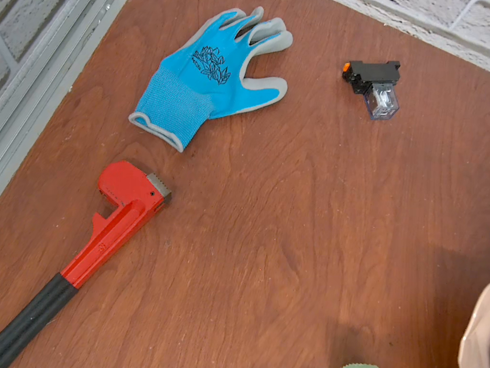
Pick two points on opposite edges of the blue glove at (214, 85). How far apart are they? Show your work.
True span ~ 9.6 cm
Endpoints: (190, 39), (230, 115)
Apparent span = sqrt((230 - 190)**2 + (115 - 39)**2) = 86 px
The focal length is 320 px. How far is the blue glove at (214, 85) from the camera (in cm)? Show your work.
Distance = focal length * true span / apparent span = 320 * 9.6 / 86 = 35.7 cm
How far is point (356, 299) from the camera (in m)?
0.33
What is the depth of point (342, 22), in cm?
46.0
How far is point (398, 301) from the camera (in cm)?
33.7
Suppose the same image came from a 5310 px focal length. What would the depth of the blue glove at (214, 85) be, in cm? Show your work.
Distance = focal length * true span / apparent span = 5310 * 9.6 / 86 = 592.7 cm
